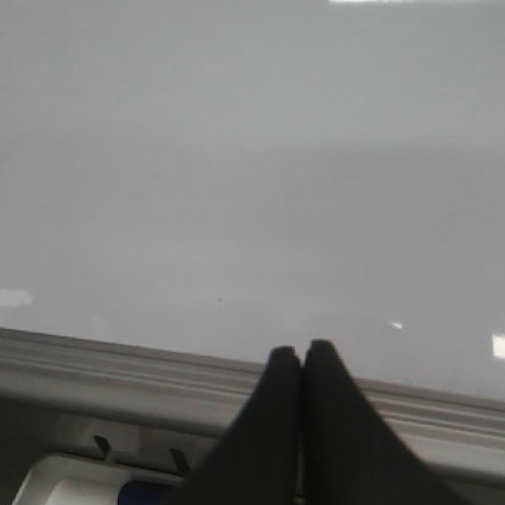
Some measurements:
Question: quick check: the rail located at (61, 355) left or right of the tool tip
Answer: left

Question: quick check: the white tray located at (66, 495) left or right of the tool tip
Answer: left

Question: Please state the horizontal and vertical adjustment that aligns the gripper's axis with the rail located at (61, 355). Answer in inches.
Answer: The gripper should go 4.2 in left and 2.9 in down.

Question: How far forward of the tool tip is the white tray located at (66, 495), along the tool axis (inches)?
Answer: Close to 4.9 in.

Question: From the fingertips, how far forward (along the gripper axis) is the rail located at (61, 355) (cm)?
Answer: Approx. 12.9 cm.

